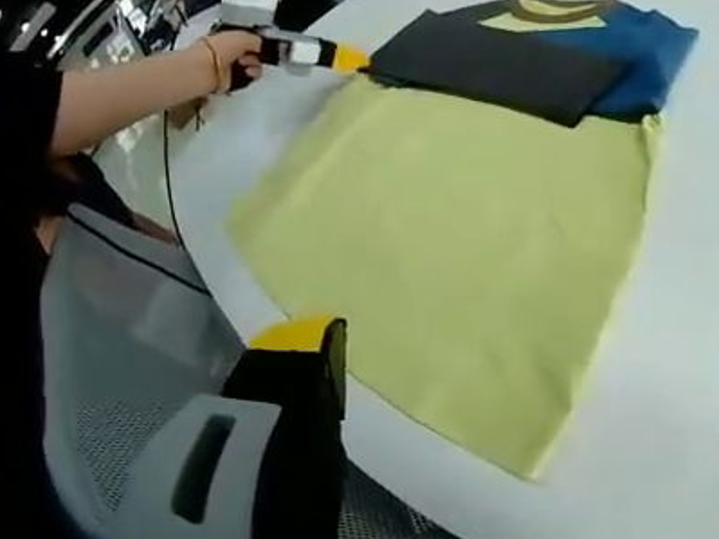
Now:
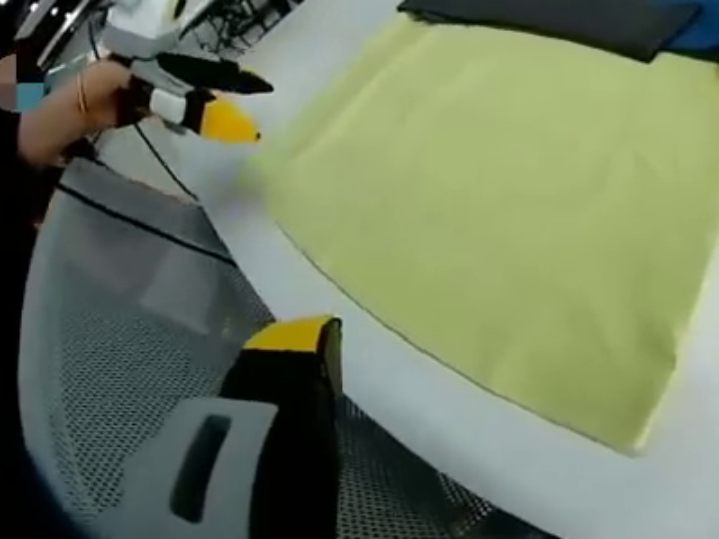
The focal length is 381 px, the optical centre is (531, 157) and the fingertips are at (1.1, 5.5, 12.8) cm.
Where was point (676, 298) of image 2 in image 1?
[575, 349]
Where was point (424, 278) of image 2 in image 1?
[368, 325]
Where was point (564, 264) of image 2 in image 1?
[481, 317]
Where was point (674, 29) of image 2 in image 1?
[601, 91]
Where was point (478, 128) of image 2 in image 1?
[417, 195]
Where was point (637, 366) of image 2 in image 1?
[538, 407]
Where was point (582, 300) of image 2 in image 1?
[494, 348]
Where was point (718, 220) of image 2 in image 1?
[620, 278]
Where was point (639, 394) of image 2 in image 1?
[538, 431]
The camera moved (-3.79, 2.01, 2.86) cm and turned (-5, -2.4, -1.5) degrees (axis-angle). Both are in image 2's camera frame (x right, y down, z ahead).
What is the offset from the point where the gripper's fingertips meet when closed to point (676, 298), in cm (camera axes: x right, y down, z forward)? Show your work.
In image 1: (575, 349)
Lens distortion: too large to triangulate
Estimated depth ~ 15.5 cm
Right of the camera ~ 6.5 cm
Down from the camera ~ 6.4 cm
Offset = (right, down, depth) - fingertips = (6.5, 6.4, 15.5) - (1.1, 5.5, 12.8) = (5.4, 0.9, 2.7) cm
Would the fingertips close on that exact spot? no
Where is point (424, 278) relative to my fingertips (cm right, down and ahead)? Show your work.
In image 1: (368, 325)
Lens distortion: too large to triangulate
Estimated depth ~ 18.7 cm
Right of the camera ~ -5.6 cm
Down from the camera ~ 6.4 cm
Offset = (right, down, depth) - fingertips = (-5.6, 6.4, 18.7) - (1.1, 5.5, 12.8) = (-6.7, 0.9, 5.9) cm
Would the fingertips close on that exact spot? no
